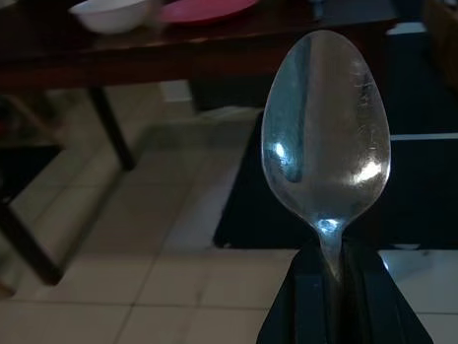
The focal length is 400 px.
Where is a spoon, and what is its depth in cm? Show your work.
Location: (323, 131)
Opposite edges: (261, 157), (390, 157)
Size in pixels = 390 - 261 = 129 px
True size: about 3.7 cm
Depth = focal length * true size / size in pixels = 400 * 3.7 / 129 = 11.5 cm
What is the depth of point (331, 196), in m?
0.109
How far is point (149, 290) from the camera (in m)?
1.103
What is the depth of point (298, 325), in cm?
7.1
